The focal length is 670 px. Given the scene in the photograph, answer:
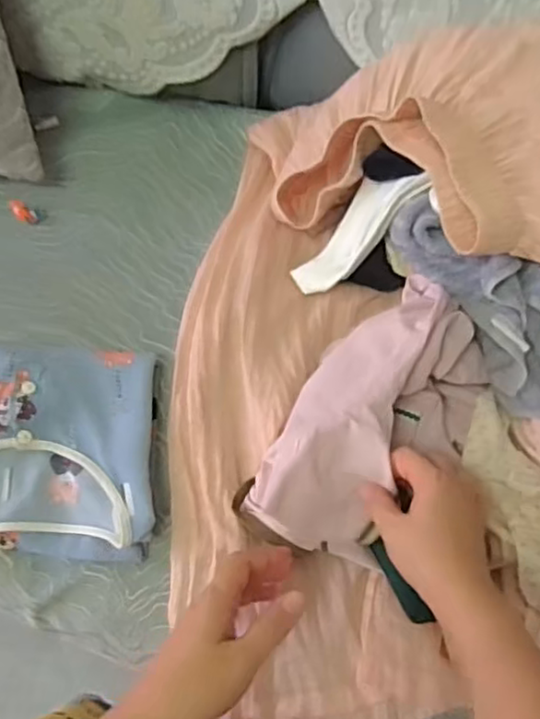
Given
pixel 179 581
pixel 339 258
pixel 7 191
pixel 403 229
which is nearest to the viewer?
pixel 179 581

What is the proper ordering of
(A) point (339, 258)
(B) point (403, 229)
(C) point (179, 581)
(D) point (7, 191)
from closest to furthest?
(C) point (179, 581)
(B) point (403, 229)
(A) point (339, 258)
(D) point (7, 191)

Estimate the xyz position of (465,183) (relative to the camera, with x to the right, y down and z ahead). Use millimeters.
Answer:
(152, -135, 550)

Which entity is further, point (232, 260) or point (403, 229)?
point (232, 260)

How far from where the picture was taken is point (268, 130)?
29.56 inches

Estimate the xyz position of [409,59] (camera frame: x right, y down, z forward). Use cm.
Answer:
(12.4, -26.8, 64.3)

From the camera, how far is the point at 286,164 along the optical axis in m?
0.73

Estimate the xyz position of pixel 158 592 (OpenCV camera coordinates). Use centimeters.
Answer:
(-9.8, 20.3, 56.1)

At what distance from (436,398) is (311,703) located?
0.28 metres

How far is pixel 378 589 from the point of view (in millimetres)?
544

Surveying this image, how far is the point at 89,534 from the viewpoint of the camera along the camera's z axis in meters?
0.57

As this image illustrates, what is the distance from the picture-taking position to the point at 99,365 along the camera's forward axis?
0.63m

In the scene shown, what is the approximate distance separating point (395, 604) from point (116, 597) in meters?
0.24

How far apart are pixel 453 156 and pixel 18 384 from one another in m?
0.42

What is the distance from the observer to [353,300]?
0.68 metres

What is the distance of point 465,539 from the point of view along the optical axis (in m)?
0.45

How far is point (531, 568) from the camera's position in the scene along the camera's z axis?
50.7 cm

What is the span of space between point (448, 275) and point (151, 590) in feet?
1.24

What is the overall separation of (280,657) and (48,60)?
2.263 feet

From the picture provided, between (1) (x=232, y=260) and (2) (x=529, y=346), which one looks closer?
(2) (x=529, y=346)

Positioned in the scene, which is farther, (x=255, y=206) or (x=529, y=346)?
(x=255, y=206)

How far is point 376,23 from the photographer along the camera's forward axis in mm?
671

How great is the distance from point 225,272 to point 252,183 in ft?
0.40
